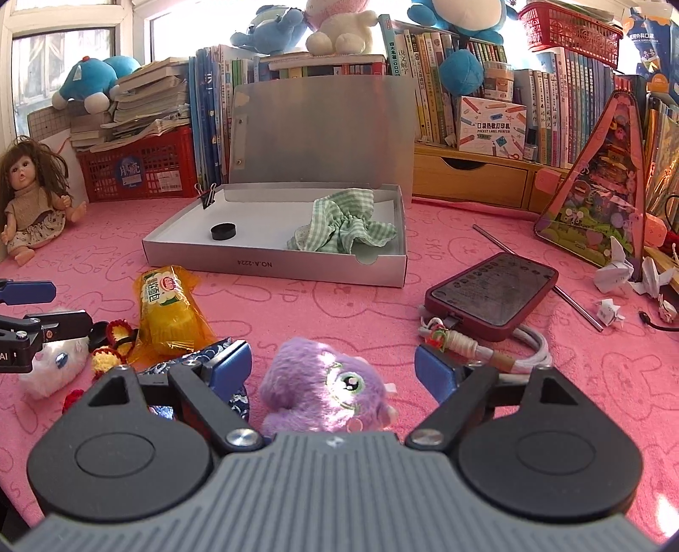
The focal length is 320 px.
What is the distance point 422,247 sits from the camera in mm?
371

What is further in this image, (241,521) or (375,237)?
(375,237)

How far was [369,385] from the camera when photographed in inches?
6.35

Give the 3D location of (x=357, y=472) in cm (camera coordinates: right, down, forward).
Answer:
(0.4, 3.5, 4.7)

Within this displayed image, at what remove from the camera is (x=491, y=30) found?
41.4cm

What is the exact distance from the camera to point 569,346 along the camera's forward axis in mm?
214

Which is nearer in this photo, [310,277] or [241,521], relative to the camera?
[241,521]

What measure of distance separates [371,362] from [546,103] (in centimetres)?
50.8

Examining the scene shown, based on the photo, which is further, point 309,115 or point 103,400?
point 309,115

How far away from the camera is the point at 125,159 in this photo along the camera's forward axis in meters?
0.559

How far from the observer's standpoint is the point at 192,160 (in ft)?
1.789

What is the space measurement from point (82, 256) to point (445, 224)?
553mm

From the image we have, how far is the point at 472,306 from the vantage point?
0.231m

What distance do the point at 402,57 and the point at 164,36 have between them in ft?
2.358

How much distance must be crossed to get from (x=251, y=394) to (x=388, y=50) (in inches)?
21.16

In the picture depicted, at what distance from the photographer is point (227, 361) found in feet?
0.349

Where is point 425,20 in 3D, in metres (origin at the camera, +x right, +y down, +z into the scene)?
(0.155, -0.439, 0.409)

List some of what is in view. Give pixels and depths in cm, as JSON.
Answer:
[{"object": "black round cap", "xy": [223, 231], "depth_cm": 39.2}, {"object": "green checked cloth", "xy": [343, 231], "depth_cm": 32.9}, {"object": "open silver cardboard box", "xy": [271, 265], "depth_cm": 30.5}, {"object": "purple plush toy", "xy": [326, 392], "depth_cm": 15.4}]
